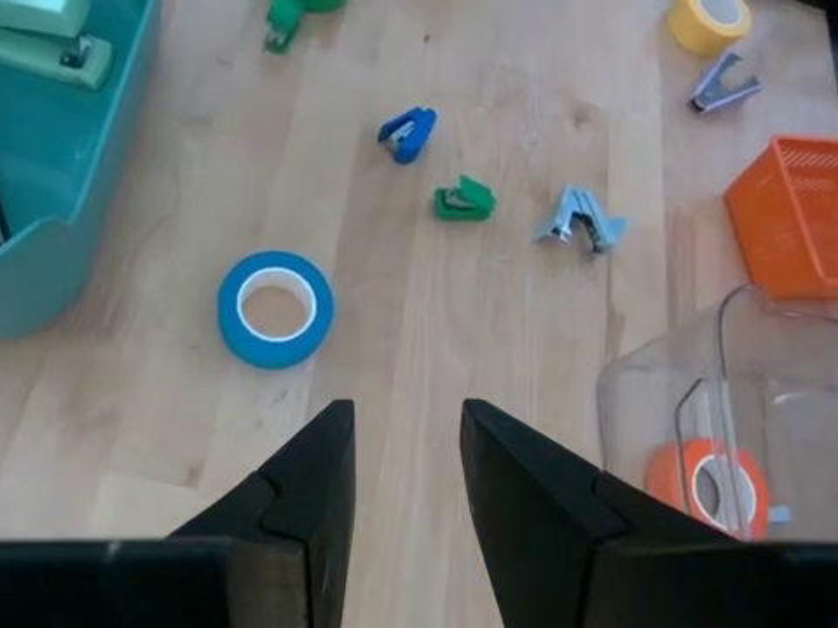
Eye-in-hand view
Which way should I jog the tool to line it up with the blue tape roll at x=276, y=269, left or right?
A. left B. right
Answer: A
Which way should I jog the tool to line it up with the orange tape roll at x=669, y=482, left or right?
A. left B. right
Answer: B
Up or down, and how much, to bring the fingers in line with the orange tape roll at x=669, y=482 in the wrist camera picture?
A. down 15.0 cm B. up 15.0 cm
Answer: A
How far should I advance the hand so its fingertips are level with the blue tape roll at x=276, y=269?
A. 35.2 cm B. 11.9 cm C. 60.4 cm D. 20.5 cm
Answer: D
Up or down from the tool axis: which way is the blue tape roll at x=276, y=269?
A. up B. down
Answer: B
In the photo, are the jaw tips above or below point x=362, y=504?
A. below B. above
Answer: B
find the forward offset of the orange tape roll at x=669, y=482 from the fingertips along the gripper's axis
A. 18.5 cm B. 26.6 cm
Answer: A
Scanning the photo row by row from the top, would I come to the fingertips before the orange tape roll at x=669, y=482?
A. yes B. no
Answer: A
